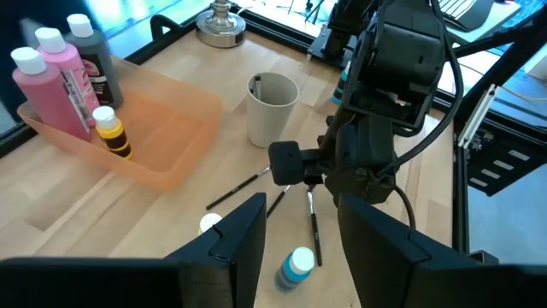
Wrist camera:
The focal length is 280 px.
Question: Where does the grey cup at (271, 107) sit, left or right, with respect to the gripper? Return JSON.
Answer: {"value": "left"}

Question: In the gripper's frame, where vertically is the blue bottle at (296, 267) compared with the gripper's line of pointing in inches? Return JSON. Count down as positive.
Answer: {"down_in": 6.5}

Question: What distance along the pointing axis separates the jaws from the blue bottle at (296, 267) in inches? Return JSON.
Answer: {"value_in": 5.9}

Question: What's the camera depth reading for the grey cup at (271, 107) in inches? Return JSON.
Answer: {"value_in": 16.7}

